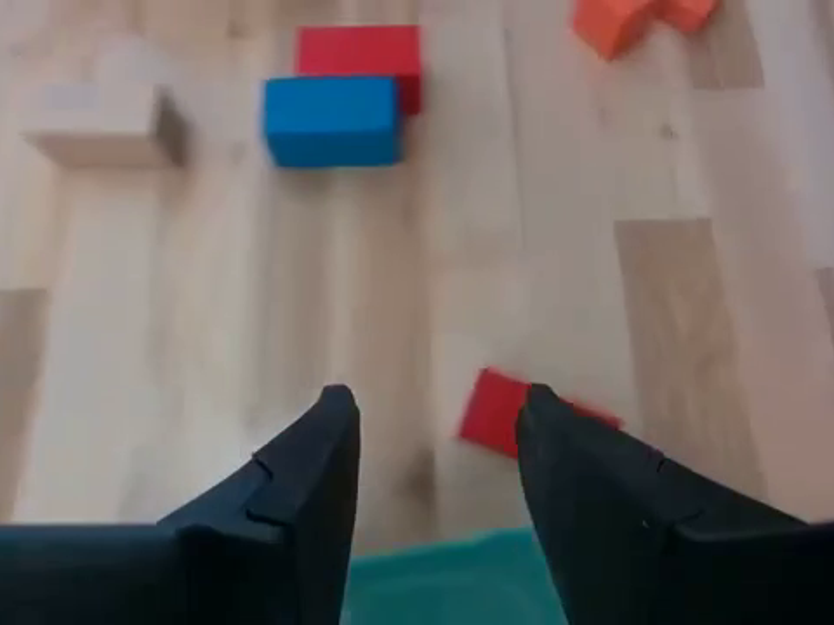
with the small red wooden block at pixel (496,401) as reference, is the teal-green tray at pixel (473,582) up or down in the image
Format: JSON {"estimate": "down"}
right or left: which way should the small red wooden block at pixel (496,401) be moved, in this photo, to come into line with the gripper? Format: JSON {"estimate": "left"}
Say left or right: where is the teal-green tray at pixel (473,582) relative to the gripper in the picture? Format: JSON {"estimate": "right"}
